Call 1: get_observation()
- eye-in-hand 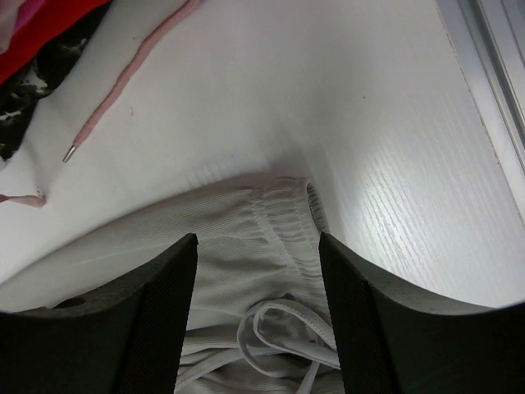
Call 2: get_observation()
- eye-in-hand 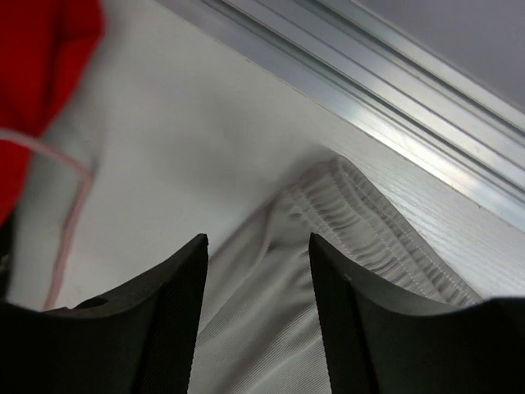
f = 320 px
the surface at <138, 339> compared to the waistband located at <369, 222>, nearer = The surface at <138, 339>
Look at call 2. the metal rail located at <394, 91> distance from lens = 19.0 centimetres
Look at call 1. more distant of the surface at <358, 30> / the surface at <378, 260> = The surface at <378, 260>
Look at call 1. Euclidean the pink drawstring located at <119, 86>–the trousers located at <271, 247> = 14.0 centimetres
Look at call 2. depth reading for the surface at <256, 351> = 20.3 centimetres
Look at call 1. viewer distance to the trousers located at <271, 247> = 20.0 centimetres
